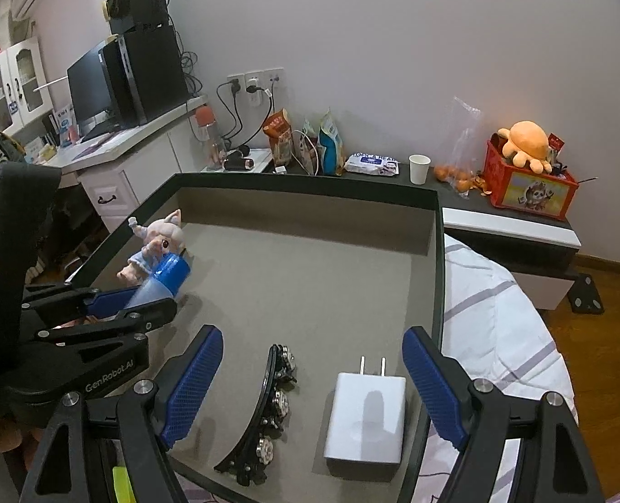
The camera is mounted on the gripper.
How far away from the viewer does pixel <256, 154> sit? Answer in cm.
Pixel <256, 154> sits about 108.0 cm away.
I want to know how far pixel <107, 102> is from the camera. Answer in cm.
The depth is 92.5 cm.
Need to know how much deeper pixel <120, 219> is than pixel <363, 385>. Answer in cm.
Around 72.0 cm, I think.
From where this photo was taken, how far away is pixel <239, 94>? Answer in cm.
97.3 cm, roughly.
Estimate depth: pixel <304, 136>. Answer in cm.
Pixel <304, 136> sits about 90.4 cm away.
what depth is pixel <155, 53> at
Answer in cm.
About 71.5 cm.
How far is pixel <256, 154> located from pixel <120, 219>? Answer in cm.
59.3 cm
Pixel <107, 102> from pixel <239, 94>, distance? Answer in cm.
I get 68.3 cm.
